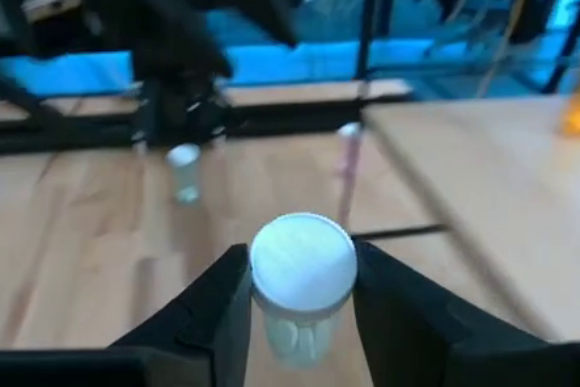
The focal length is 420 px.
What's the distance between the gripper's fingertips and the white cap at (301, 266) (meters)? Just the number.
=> 0.011
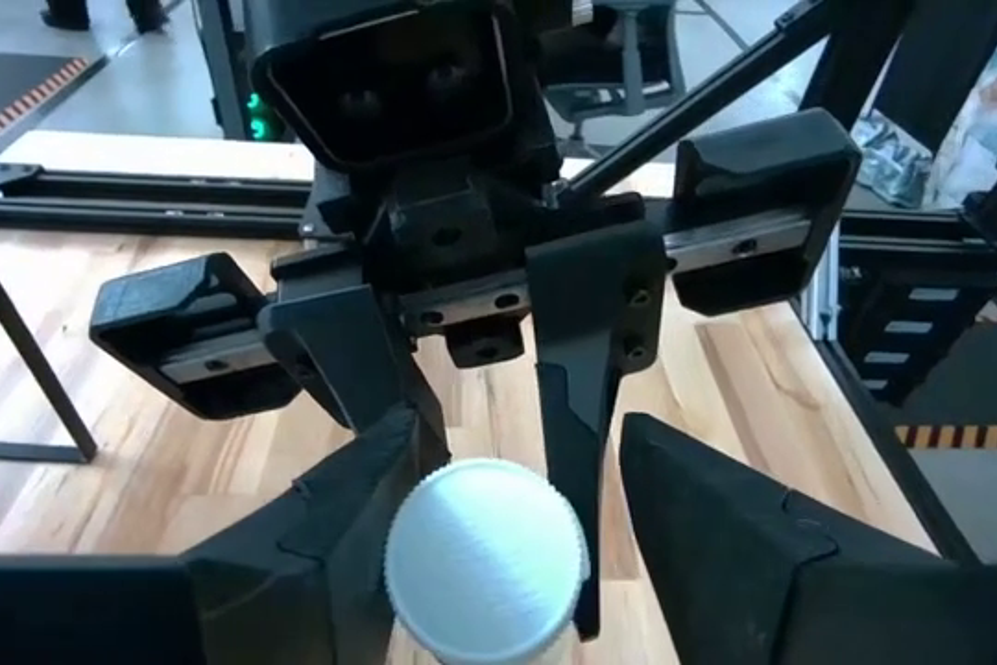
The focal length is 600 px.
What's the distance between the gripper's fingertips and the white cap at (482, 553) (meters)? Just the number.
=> 0.033
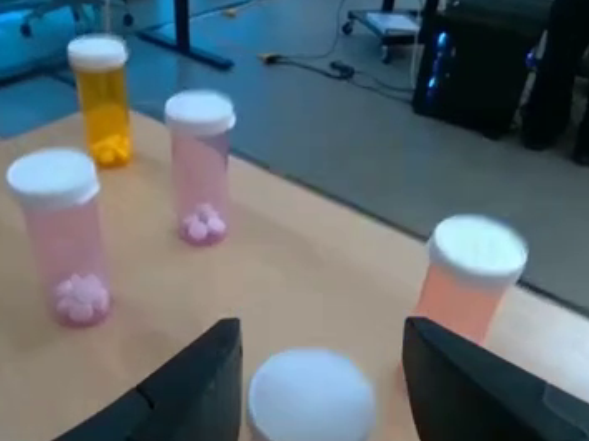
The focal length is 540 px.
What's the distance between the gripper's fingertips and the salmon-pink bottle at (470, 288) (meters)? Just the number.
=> 0.055
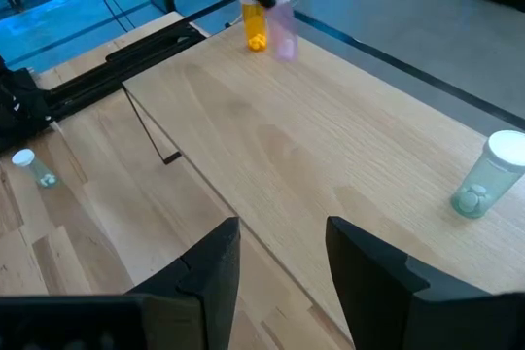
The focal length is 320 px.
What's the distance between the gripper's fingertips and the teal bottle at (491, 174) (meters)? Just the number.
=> 0.150
